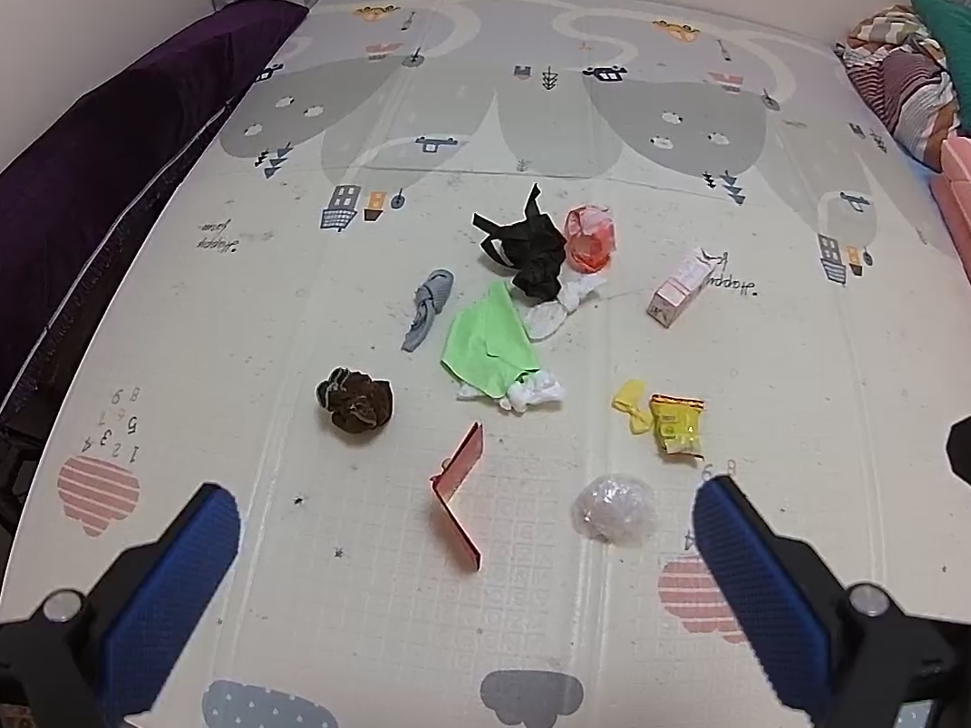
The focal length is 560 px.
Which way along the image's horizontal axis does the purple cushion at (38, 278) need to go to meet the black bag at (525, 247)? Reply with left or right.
Right.

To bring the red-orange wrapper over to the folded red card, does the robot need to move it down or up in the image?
Down.

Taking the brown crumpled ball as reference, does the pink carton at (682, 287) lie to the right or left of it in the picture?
Right.

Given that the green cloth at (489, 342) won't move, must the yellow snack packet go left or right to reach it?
Left.

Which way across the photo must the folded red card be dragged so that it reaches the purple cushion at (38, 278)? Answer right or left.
Left.

